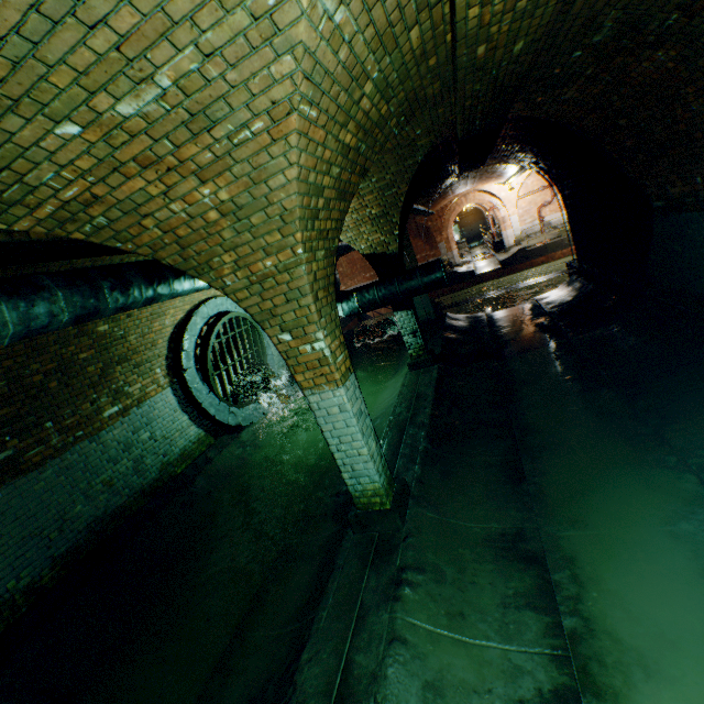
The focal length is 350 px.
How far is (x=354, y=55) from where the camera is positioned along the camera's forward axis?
89.4 inches

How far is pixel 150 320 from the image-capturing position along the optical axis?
23.6 feet

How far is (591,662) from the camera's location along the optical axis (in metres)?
2.69

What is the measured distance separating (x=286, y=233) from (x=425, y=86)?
2.25 metres

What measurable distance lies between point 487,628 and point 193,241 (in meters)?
4.13

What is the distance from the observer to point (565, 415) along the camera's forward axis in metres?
5.63

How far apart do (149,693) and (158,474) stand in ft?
12.3

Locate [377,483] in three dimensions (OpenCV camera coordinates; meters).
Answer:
(0.29, 1.48, 3.96)

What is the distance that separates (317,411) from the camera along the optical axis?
151 inches

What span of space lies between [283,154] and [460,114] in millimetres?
3702

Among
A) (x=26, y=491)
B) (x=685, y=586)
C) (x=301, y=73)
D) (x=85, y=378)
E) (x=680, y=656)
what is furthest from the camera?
(x=85, y=378)

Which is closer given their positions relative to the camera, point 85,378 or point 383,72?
point 383,72

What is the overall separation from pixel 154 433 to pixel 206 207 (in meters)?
5.87

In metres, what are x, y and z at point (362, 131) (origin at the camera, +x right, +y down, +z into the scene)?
(0.09, -1.99, 3.18)

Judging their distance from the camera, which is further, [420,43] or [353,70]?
[420,43]

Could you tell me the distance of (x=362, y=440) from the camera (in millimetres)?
3816

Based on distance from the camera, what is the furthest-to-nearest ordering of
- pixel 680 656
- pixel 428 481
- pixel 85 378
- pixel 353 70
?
pixel 85 378, pixel 428 481, pixel 680 656, pixel 353 70

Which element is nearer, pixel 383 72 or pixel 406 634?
pixel 383 72

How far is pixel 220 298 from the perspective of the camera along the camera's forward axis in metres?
9.02

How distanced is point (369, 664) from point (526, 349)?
7578 mm

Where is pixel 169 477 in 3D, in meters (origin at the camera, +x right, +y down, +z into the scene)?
(-3.68, 2.55, 7.11)

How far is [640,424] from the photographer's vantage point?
4855mm

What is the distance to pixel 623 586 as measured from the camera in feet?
10.1
